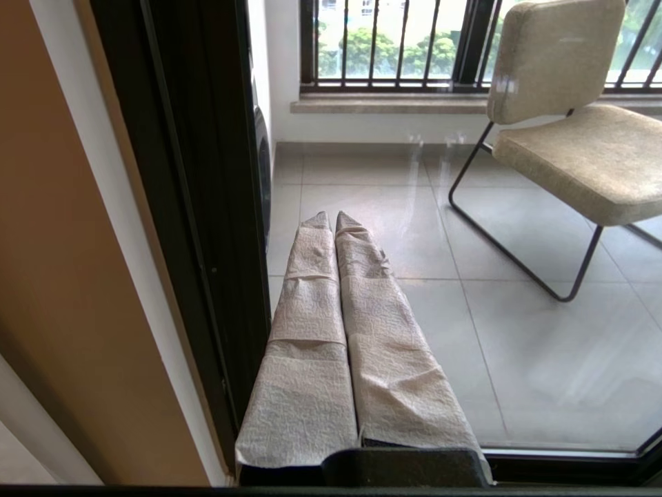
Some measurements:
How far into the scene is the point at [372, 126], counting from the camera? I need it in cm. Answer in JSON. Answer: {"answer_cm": 196.6}
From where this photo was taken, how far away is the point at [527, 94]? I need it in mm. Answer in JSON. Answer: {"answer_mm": 1529}
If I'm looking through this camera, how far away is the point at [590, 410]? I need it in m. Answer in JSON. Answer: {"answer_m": 1.225}
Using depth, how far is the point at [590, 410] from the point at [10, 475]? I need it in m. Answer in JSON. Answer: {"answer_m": 1.295}
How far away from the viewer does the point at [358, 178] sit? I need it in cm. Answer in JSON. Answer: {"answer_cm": 190.7}
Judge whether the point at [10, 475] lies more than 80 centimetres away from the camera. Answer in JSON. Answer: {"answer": false}
